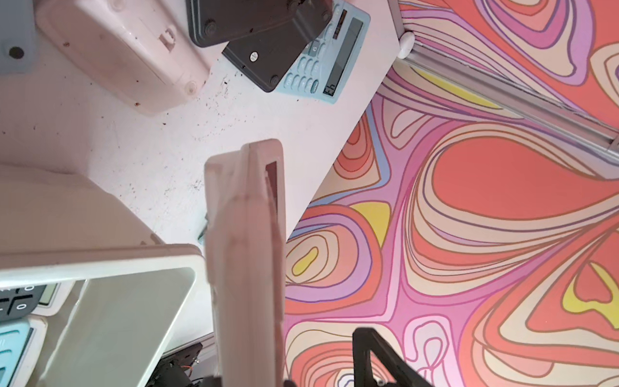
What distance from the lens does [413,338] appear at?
2.363ft

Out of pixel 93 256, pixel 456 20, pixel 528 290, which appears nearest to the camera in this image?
pixel 93 256

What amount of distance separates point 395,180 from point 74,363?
669mm

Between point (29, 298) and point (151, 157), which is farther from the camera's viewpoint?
point (151, 157)

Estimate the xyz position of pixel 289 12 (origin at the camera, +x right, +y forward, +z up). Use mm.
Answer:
(-21, 323, 162)

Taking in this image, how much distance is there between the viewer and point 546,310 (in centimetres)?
64.7

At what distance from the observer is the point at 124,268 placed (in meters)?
0.175

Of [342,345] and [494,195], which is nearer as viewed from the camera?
[494,195]

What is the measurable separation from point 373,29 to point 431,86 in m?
0.246

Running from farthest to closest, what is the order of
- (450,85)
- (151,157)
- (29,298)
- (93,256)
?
(450,85), (151,157), (29,298), (93,256)

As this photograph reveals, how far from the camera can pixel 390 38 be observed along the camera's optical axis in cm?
65.8

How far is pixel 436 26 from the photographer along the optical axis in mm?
660

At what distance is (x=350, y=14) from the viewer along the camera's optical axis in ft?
1.487

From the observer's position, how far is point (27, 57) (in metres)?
0.198

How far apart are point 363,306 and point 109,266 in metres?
0.679

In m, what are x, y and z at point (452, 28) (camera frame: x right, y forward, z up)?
(0.252, 0.635, 0.274)

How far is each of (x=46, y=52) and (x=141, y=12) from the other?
0.073 m

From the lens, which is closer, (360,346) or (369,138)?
(360,346)

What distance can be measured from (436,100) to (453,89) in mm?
38

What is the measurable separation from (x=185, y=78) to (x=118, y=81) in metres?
0.052

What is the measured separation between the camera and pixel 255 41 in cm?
34.6

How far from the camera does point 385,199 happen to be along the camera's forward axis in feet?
2.551

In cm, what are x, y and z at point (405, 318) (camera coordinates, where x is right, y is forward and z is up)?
(20.9, 73.1, -26.1)
